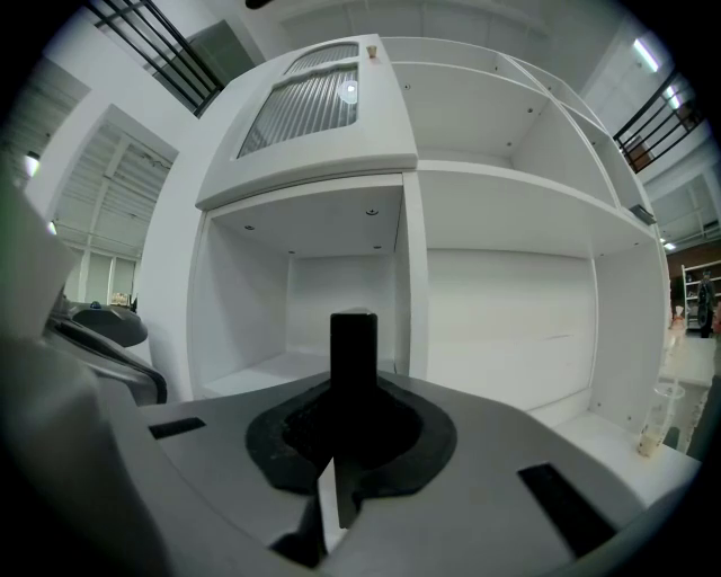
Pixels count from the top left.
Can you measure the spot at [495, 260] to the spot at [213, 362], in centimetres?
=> 59.2 cm
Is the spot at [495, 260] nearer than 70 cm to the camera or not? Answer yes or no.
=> yes
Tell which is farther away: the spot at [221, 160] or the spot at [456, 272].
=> the spot at [456, 272]
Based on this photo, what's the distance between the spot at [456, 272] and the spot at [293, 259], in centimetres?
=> 39.8 cm
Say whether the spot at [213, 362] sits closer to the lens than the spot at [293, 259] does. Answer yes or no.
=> yes
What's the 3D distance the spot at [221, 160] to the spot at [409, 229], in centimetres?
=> 29.2 cm
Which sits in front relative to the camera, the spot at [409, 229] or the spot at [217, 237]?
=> the spot at [409, 229]
